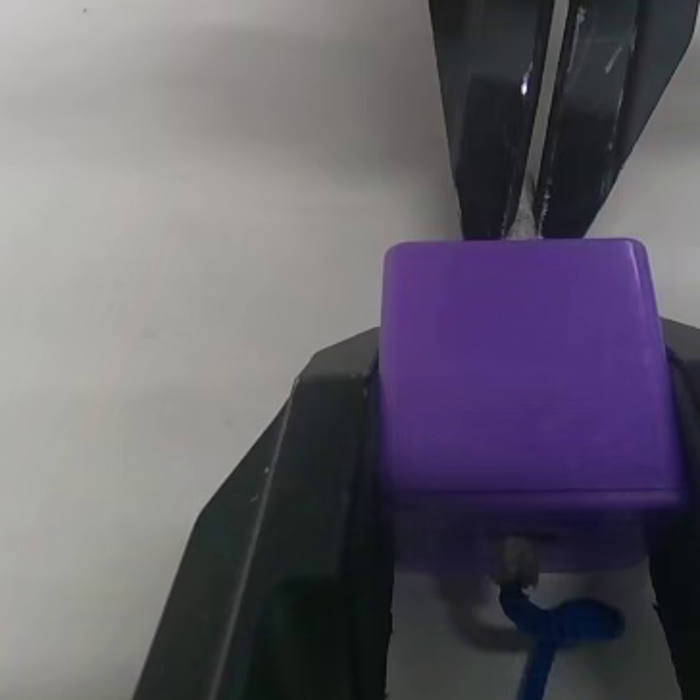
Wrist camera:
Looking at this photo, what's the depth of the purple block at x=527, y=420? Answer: Roughly 7.1 centimeters.
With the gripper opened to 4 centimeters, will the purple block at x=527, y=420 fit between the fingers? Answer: Yes
